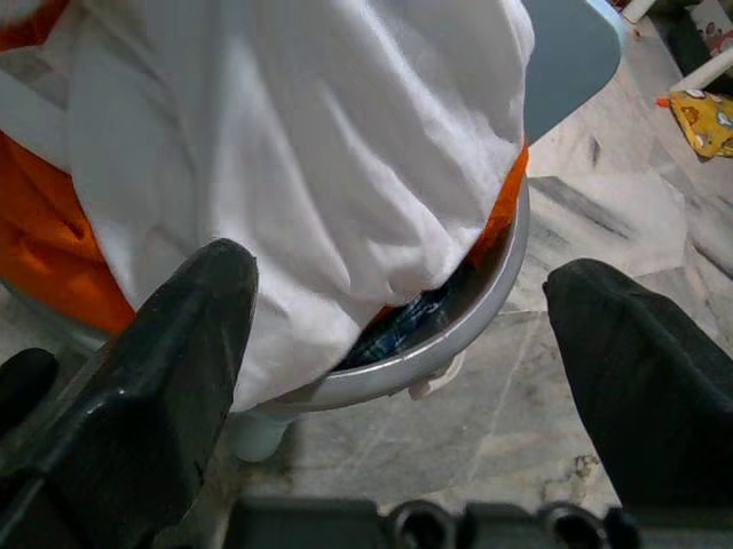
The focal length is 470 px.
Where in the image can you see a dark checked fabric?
(401, 332)

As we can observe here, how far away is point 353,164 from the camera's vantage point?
0.550 feet

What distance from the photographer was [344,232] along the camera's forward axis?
0.181 meters

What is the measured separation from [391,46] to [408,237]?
0.231 feet

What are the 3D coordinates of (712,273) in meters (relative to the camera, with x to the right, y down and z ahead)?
(0.957, 0.008, 1.282)

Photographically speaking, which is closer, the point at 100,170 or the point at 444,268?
the point at 100,170

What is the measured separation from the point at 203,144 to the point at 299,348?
0.082 meters

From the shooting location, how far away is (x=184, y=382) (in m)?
0.066

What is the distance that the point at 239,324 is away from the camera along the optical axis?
9.0cm

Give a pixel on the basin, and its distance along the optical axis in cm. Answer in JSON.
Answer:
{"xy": [458, 337], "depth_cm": 26.2}

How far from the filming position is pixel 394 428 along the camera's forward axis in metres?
0.821

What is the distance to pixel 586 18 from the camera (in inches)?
13.57

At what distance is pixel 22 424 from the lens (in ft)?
2.152

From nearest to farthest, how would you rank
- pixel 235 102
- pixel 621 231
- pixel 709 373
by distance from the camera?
1. pixel 709 373
2. pixel 235 102
3. pixel 621 231

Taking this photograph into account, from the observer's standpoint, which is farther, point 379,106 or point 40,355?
point 40,355

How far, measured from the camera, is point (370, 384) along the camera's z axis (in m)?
0.236

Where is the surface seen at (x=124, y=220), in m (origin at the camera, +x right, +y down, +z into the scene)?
(-0.088, -0.019, 0.171)

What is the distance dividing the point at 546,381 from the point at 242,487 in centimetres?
62.6

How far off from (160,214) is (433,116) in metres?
0.106
